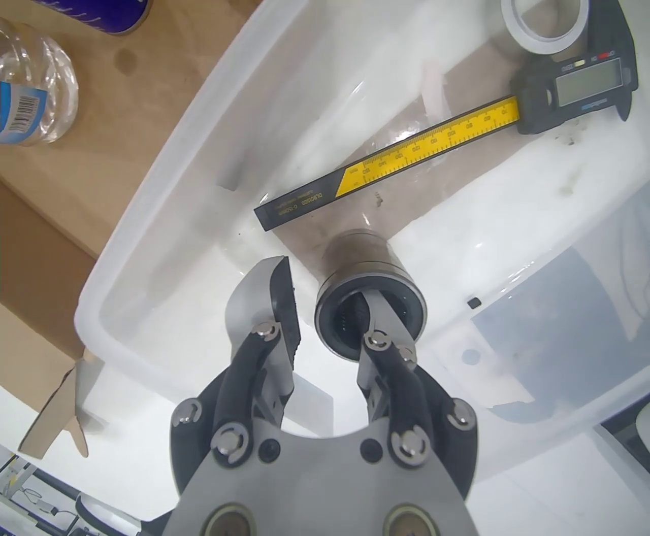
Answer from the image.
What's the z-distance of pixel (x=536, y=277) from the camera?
17.4 cm.
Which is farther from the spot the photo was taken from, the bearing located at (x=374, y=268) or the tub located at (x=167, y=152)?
The bearing.
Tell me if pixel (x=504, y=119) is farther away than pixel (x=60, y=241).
No.
